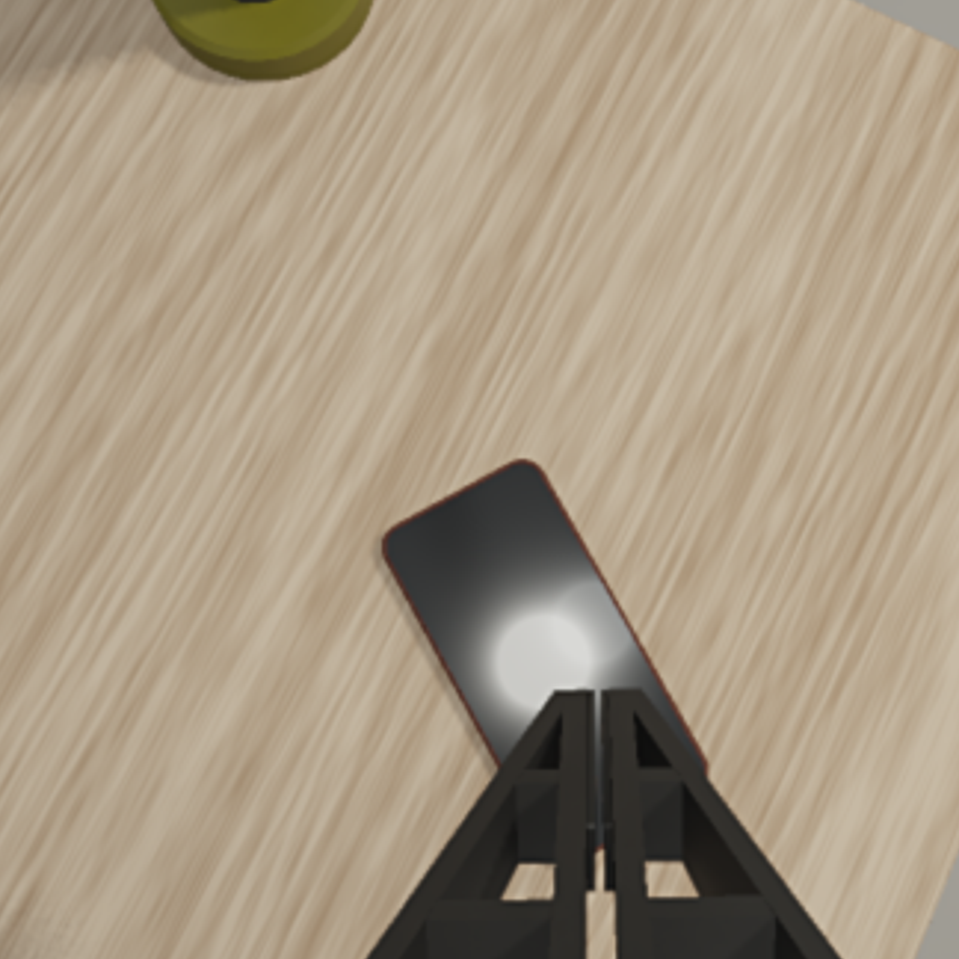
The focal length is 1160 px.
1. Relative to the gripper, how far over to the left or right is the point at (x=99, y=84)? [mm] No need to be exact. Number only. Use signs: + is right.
-200
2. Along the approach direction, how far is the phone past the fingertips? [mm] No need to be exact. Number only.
246
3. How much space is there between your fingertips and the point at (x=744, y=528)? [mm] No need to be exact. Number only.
283
